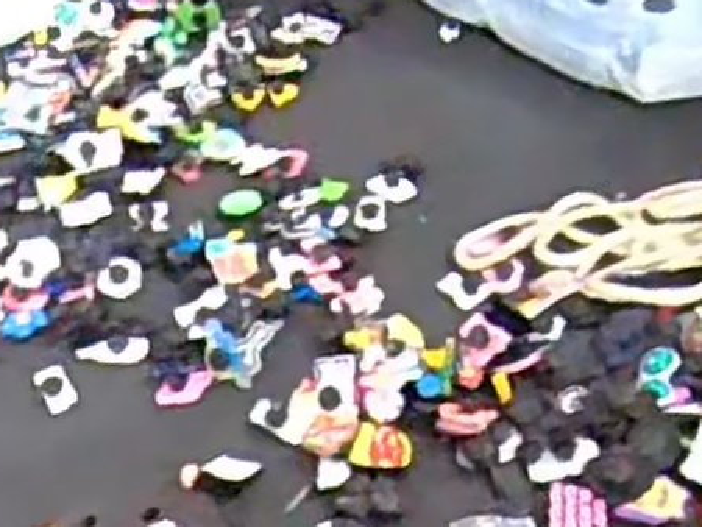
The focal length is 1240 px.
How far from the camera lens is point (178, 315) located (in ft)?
2.12

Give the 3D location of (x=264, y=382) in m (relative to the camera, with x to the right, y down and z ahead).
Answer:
(-0.042, 0.058, 0.609)

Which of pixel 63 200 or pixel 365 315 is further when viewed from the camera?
pixel 63 200

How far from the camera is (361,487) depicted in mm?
546

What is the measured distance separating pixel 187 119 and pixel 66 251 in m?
0.15

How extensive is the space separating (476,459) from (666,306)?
132mm

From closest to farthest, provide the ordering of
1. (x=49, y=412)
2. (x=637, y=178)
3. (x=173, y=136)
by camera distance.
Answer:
(x=49, y=412) → (x=637, y=178) → (x=173, y=136)

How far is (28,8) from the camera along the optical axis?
0.92m

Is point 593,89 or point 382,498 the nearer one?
point 382,498

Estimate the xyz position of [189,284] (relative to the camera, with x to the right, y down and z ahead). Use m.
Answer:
(-0.086, 0.011, 0.668)

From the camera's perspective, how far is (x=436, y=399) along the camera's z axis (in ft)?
1.90

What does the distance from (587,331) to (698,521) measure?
4.86 inches

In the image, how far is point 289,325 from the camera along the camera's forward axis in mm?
639

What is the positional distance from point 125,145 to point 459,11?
0.25 meters

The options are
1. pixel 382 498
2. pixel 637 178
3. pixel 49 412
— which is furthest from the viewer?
pixel 637 178

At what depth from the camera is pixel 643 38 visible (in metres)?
0.73

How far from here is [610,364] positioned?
59.4 cm

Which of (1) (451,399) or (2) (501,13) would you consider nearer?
(1) (451,399)

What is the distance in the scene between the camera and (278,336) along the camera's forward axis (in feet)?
2.07

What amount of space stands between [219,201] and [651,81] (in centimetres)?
26.0

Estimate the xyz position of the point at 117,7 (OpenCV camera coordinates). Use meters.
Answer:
(-0.173, -0.191, 0.921)

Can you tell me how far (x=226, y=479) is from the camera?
556 millimetres

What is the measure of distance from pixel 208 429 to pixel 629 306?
0.21 metres
